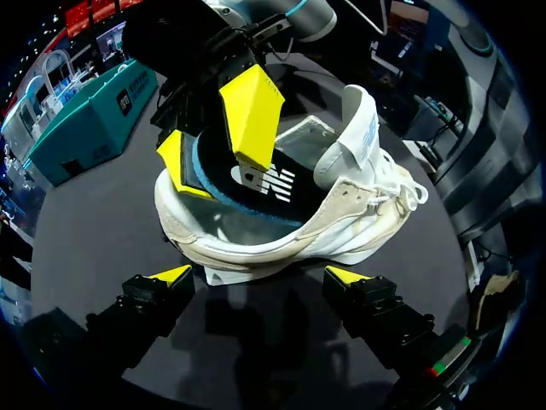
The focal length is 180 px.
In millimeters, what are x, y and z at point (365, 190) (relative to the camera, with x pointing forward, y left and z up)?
(106, -65, 9)

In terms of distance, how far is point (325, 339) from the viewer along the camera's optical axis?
0.143 metres

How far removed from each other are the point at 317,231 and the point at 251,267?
0.056 metres

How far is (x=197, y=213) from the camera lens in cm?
10.3

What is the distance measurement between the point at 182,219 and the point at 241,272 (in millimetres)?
84

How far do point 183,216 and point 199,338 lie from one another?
5.59 inches

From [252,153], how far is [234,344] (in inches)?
7.01

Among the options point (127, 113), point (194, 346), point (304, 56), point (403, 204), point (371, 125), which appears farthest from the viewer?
point (304, 56)

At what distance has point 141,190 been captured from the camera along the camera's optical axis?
22.4cm

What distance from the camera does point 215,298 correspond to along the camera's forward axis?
0.163 m

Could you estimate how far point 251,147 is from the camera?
0.063 meters

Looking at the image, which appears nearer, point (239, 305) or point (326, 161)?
point (326, 161)

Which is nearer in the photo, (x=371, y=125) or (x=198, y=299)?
(x=371, y=125)

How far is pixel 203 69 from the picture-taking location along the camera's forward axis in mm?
93

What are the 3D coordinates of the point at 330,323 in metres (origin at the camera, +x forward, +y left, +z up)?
(0.152, -0.067, -0.125)

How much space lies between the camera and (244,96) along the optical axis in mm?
65

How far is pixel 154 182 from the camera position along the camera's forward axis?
23.2 cm
